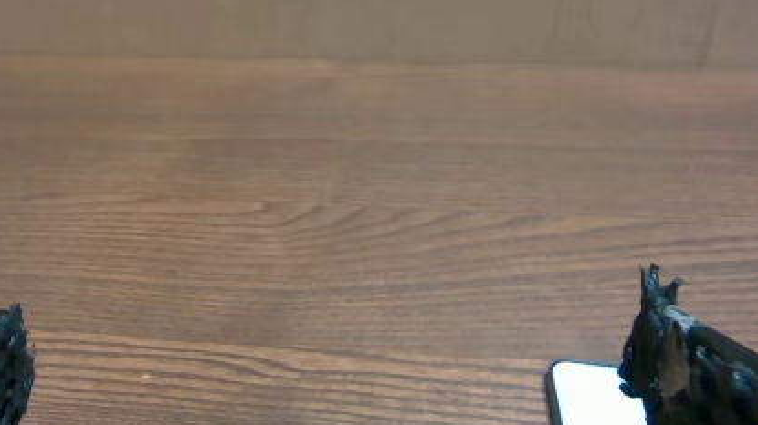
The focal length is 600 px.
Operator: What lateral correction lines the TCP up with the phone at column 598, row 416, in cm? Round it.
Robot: Maybe 13 centimeters right.
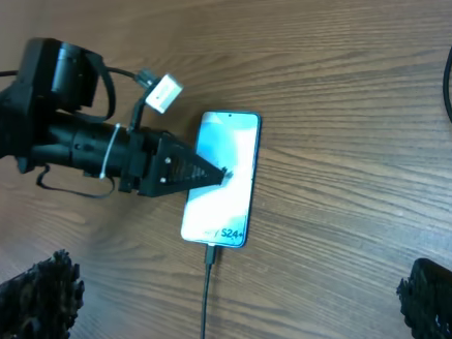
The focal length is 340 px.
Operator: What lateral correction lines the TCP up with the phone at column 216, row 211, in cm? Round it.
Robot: Maybe 4 centimeters left.
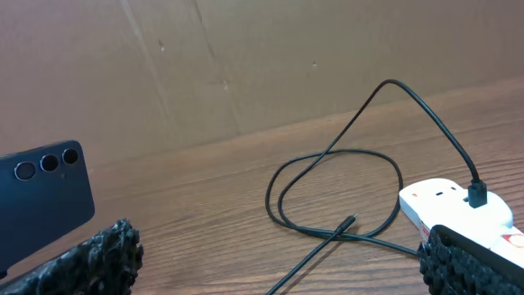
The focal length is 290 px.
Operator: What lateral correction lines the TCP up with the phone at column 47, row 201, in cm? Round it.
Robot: Maybe 19 centimeters left.
